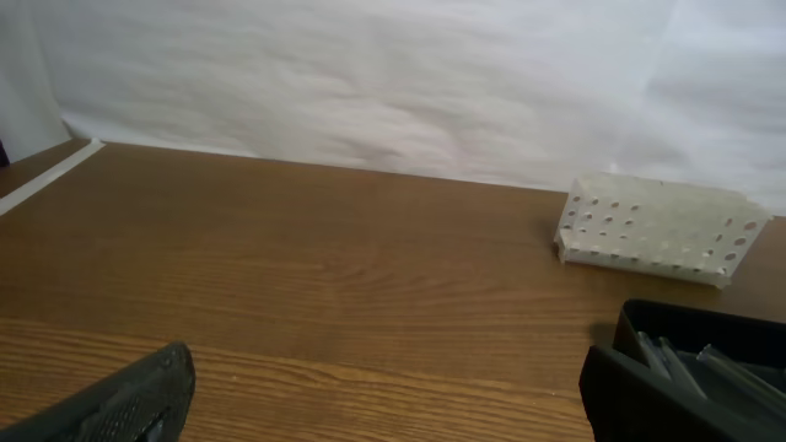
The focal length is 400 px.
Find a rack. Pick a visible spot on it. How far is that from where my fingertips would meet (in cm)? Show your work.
Where the fingertips would meet: at (385, 369), depth ≈ 9.6 cm
Rack: at (651, 227), depth ≈ 43.8 cm
Forward = object depth - fingertip depth = 43.8 - 9.6 = 34.2 cm
Right of the fingertips ≈ 29.6 cm
Down from the fingertips ≈ -3.0 cm
Distance = sqrt(forward^2 + right^2 + down^2) = sqrt(34.2^2 + 29.6^2 + (-3.0)^2) = 45.3 cm
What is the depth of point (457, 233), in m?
0.49
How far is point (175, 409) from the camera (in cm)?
9.1
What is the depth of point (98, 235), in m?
0.43
